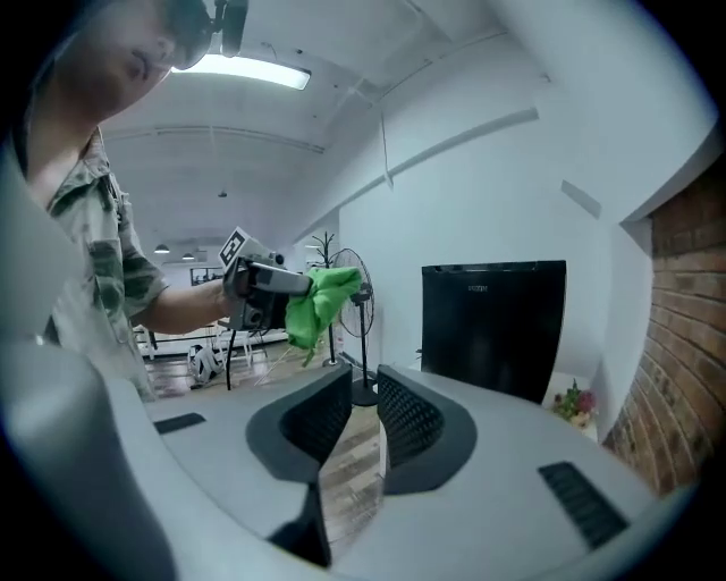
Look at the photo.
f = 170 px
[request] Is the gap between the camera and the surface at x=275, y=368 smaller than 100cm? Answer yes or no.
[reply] no
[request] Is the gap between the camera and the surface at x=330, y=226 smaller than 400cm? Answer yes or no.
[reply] yes
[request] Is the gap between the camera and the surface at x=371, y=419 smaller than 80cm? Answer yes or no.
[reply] no
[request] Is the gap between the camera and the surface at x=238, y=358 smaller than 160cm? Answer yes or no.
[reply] no
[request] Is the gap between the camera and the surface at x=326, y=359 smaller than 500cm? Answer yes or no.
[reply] yes
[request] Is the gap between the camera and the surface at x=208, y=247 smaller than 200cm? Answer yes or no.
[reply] no
